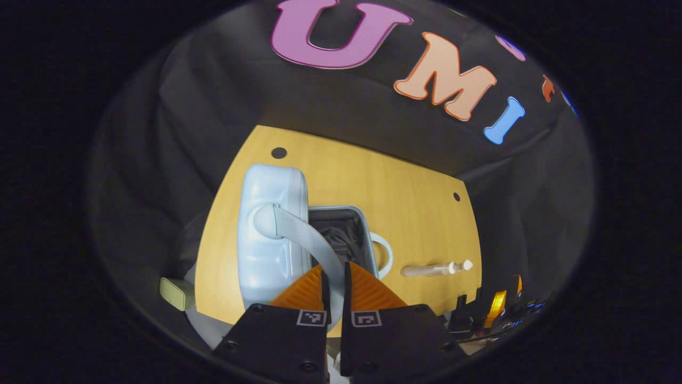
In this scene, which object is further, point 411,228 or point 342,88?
point 411,228

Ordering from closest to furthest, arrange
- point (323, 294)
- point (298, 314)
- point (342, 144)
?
point (298, 314) < point (323, 294) < point (342, 144)

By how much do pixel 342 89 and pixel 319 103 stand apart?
0.153 feet

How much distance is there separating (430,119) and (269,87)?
0.262 metres

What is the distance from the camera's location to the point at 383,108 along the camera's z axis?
0.222 m

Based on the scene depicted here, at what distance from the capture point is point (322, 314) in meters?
0.061

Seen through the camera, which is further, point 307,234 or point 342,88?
point 342,88

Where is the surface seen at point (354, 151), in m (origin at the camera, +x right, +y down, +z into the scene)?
(0.027, -0.095, 0.320)

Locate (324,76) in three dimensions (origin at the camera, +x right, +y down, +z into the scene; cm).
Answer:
(-2.2, -18.0, 17.6)

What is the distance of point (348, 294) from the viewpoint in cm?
8.7

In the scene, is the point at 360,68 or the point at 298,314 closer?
the point at 298,314

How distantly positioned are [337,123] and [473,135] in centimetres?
26.9

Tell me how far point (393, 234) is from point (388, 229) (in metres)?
0.014

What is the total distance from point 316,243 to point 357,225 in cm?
12.1

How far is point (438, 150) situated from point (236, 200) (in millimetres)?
381

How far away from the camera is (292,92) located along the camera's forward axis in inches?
8.10

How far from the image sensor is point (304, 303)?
3.00 inches

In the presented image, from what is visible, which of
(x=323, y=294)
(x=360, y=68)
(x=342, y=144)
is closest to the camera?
(x=323, y=294)

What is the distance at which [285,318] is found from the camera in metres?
0.055

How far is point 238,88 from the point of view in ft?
0.611

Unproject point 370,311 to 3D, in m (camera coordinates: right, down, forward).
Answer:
(0.014, 0.063, 0.063)

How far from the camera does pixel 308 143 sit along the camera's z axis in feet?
0.975

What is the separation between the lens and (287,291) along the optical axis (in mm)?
86
